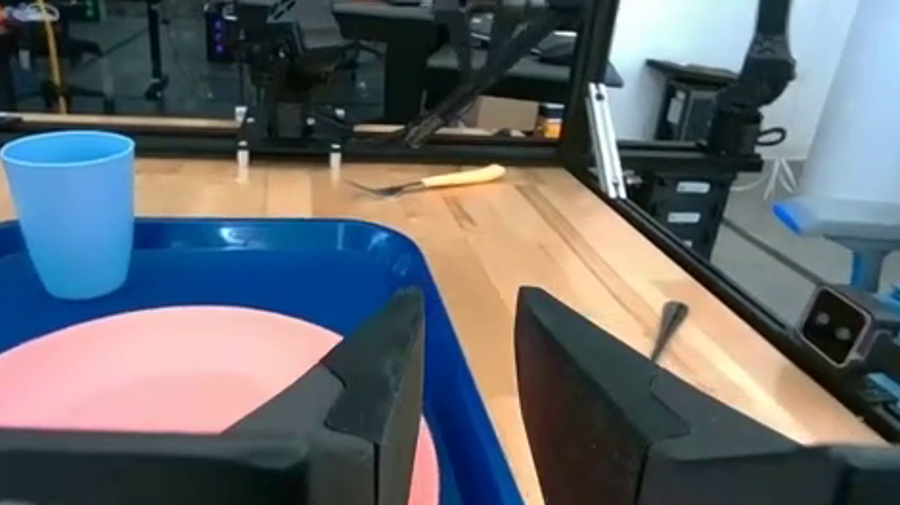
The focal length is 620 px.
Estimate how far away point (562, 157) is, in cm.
83.1
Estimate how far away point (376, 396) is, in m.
0.066
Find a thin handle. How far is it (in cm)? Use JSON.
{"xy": [487, 173], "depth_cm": 74.5}
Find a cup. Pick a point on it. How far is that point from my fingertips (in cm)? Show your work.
Where the fingertips would meet: at (466, 312), depth ≈ 11.0 cm
Cup: at (69, 171), depth ≈ 39.3 cm
Ahead = object depth − fingertip depth = 39.3 − 11.0 = 28.3 cm
Right of the fingertips ≈ -22.7 cm
Down from the fingertips ≈ -4.0 cm
Distance = √(ahead² + right² + down²) = √(28.3² + (-22.7)² + (-4.0)²) = 36.5 cm
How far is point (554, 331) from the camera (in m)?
0.085
